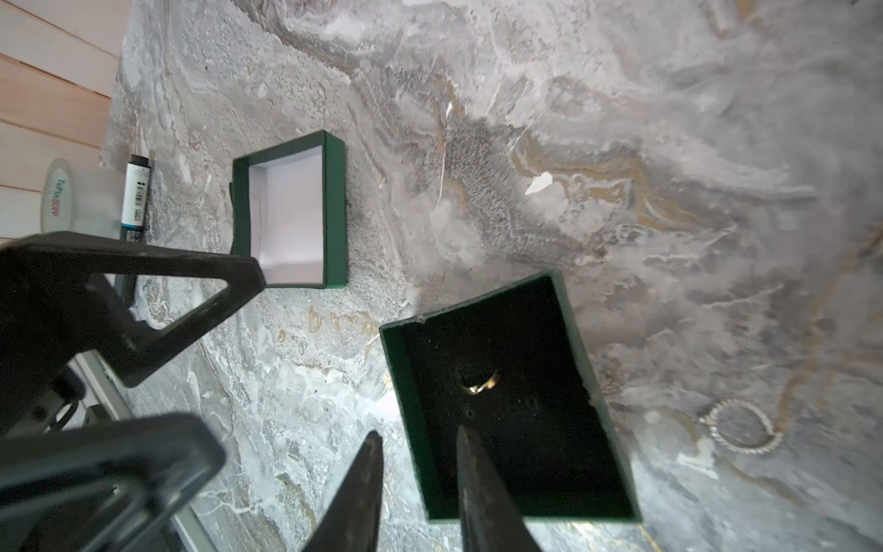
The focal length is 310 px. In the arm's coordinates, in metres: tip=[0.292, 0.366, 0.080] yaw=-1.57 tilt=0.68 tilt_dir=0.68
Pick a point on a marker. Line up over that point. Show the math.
Marker: pixel (136, 169)
Going straight down, the gripper lands at: (483, 391)
Error right in the picture ≈ -0.338 m
Error up in the picture ≈ 0.152 m
Picture right, in the arm's axes = (cos(yaw), sin(yaw)) = (cos(-1.57), sin(-1.57)) = (0.001, -1.000)
Picture up, in the arm's axes = (-sin(yaw), cos(yaw)) = (1.000, 0.001)
Move = error right · picture right + error up · picture up = -0.338 · (0.001, -1.000) + 0.152 · (1.000, 0.001) = (0.152, 0.338) m
New position = tip + move = (0.292, 0.366) + (0.152, 0.338) = (0.444, 0.704) m
Distance to move = √(0.152² + 0.338²) = 0.371 m
Lined up before moving (within 0.02 m)? 0.371 ≥ 0.02, so no
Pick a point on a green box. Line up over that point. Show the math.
Green box: pixel (286, 186)
Going straight down, the gripper lands at: (483, 391)
Error right in the picture ≈ -0.142 m
Error up in the picture ≈ 0.113 m
Picture right, in the arm's axes = (cos(yaw), sin(yaw)) = (cos(-1.57), sin(-1.57)) = (0.001, -1.000)
Picture up, in the arm's axes = (-sin(yaw), cos(yaw)) = (1.000, 0.001)
Move = error right · picture right + error up · picture up = -0.142 · (0.001, -1.000) + 0.113 · (1.000, 0.001) = (0.113, 0.142) m
New position = tip + move = (0.292, 0.366) + (0.113, 0.142) = (0.405, 0.508) m
Distance to move = √(0.113² + 0.142²) = 0.181 m
Lined up before moving (within 0.02 m)? 0.181 ≥ 0.02, so no
